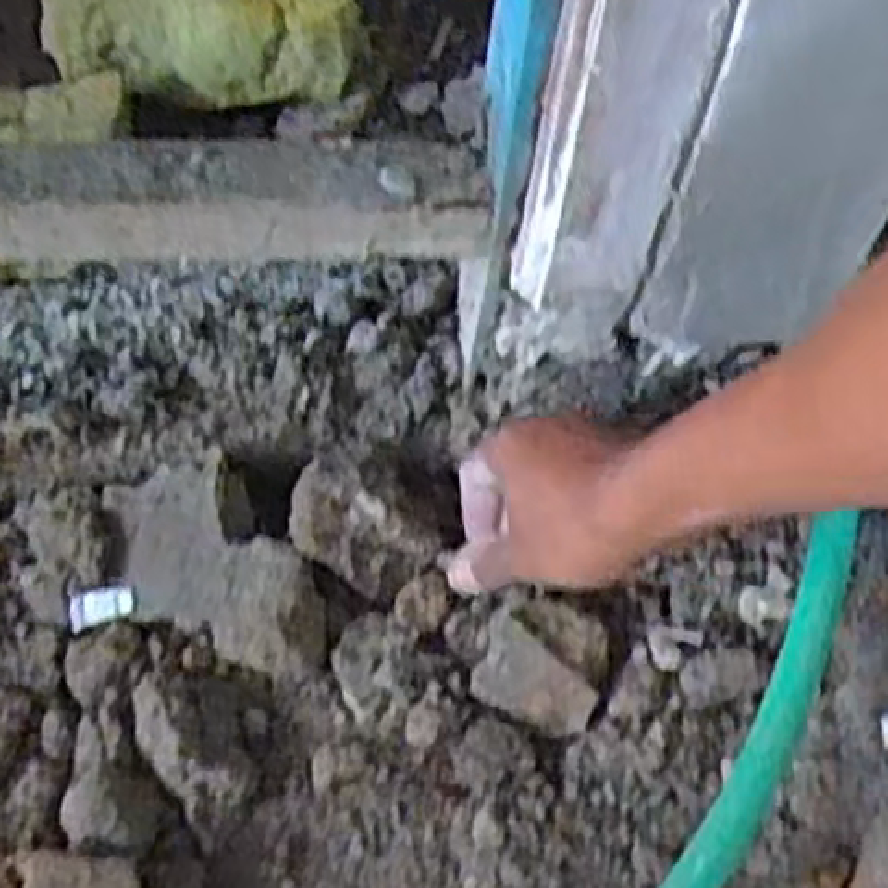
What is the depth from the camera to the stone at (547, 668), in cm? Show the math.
Opposite edges: (483, 648), (600, 695)
Actual size across the view: about 5.5 cm
Size in the image = sqrt((600 - 483)^2 + (695 - 648)^2) = 126 px
Focal length: about 1230 px
Distance = focal length * actual size / size in the image = 1230 * 5.5 / 126 = 53.7 cm
